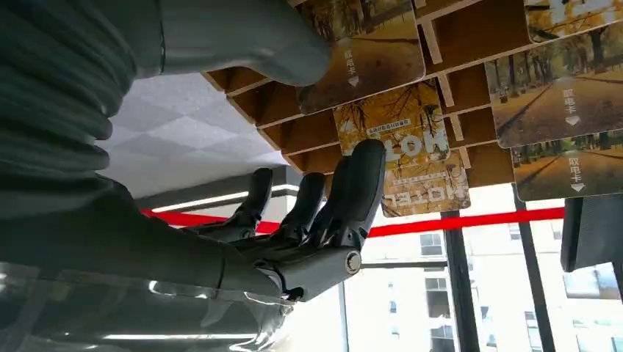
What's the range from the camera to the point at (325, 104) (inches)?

5.2

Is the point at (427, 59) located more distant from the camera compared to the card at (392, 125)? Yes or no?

No

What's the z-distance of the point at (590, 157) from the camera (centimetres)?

15.1

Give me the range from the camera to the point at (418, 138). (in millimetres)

152

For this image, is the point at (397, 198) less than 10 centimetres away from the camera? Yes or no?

No

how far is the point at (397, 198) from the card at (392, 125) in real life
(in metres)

0.058

